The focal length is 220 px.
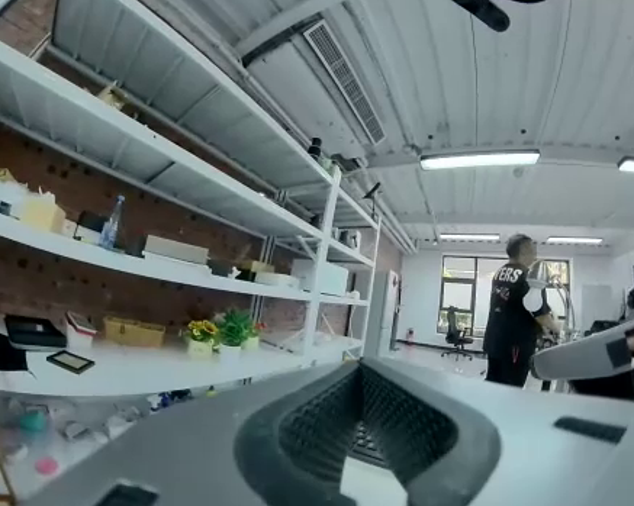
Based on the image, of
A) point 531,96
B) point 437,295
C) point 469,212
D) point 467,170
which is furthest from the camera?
point 437,295

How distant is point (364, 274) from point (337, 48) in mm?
2865

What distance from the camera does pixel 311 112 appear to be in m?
1.835

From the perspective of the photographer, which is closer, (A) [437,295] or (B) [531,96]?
(B) [531,96]

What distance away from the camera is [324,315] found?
276.8cm

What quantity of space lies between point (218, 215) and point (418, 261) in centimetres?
533.1

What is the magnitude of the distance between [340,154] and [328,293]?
1609 mm

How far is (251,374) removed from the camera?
104.9 centimetres

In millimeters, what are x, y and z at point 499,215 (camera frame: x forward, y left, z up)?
(3240, -3458, 740)

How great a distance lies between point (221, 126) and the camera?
119.0cm

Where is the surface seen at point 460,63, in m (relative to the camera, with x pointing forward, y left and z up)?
(1.177, -1.084, 1.575)

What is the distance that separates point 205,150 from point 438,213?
4.137 meters

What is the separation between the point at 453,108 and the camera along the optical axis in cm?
163.1

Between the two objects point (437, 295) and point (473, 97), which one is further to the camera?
point (437, 295)

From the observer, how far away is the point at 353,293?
2.186 m

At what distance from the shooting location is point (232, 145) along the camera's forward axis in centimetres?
137.8

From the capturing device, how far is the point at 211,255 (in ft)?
5.117

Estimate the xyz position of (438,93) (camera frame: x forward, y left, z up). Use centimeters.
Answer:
(154.7, -106.9, 151.2)

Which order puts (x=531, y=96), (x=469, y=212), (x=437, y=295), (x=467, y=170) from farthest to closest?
(x=437, y=295) > (x=469, y=212) > (x=467, y=170) > (x=531, y=96)

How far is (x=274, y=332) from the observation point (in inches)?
80.85

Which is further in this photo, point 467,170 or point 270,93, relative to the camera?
point 467,170

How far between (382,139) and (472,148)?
3.703 feet

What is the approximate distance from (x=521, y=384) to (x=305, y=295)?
1730 millimetres
